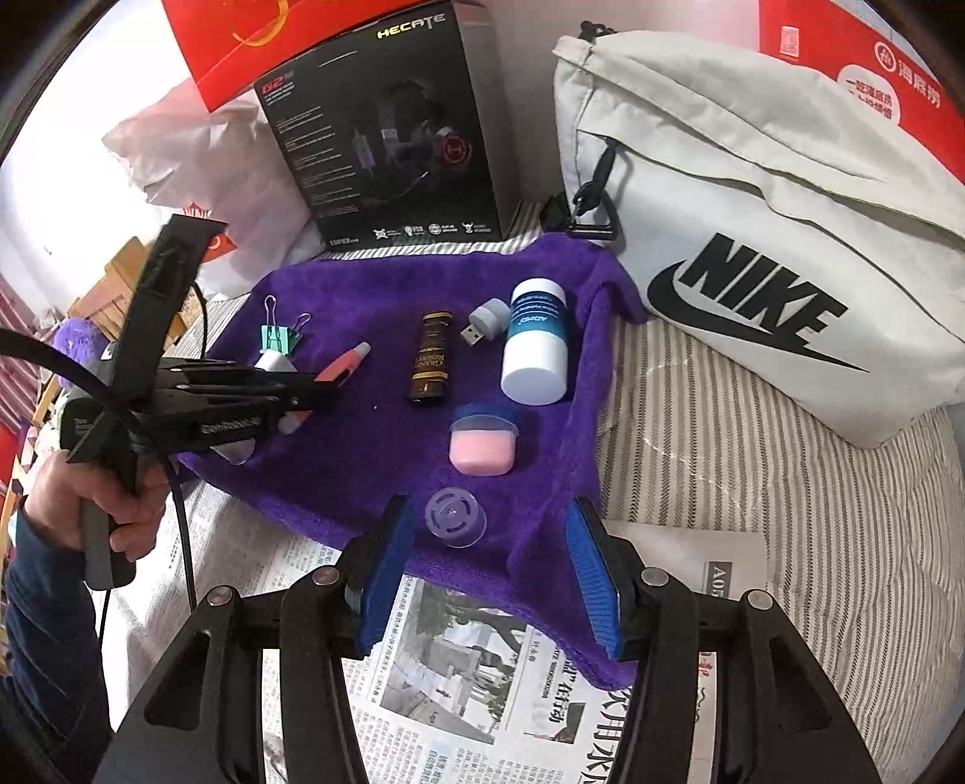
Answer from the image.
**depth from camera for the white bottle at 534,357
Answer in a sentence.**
Seen from the camera, the white bottle at 534,357 lies at a depth of 188 millimetres.

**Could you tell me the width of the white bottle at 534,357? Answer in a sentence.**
The width across the white bottle at 534,357 works out to 32 millimetres.

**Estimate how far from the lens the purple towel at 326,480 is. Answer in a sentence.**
From the viewpoint of this photo, the purple towel at 326,480 is 211 millimetres away.

